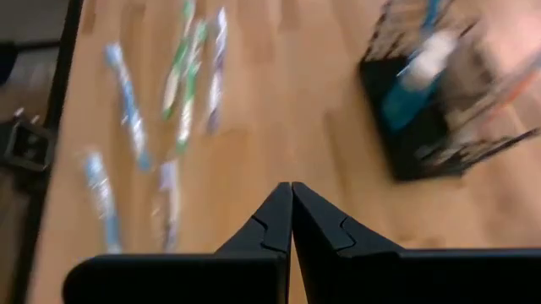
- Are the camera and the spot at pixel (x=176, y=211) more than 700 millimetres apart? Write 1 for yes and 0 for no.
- 0
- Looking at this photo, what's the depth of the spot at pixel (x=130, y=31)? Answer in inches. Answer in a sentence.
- The range from the camera to the spot at pixel (x=130, y=31) is 15 inches.
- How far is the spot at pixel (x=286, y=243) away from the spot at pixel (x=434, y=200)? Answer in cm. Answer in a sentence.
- The direct distance between the spot at pixel (x=286, y=243) and the spot at pixel (x=434, y=200) works out to 28 centimetres.
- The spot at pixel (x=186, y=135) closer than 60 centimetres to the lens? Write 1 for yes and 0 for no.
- 1
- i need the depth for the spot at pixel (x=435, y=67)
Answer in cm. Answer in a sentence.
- The spot at pixel (x=435, y=67) has a depth from the camera of 22 centimetres.
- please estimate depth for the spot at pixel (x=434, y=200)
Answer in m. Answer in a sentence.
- Along the camera's viewing axis, the spot at pixel (x=434, y=200) is 0.28 metres out.
